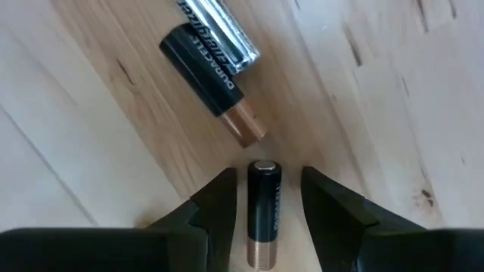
Straight-line range from the fingertips to the black-and-copper cylindrical battery at (263, 211): 1.9 cm.
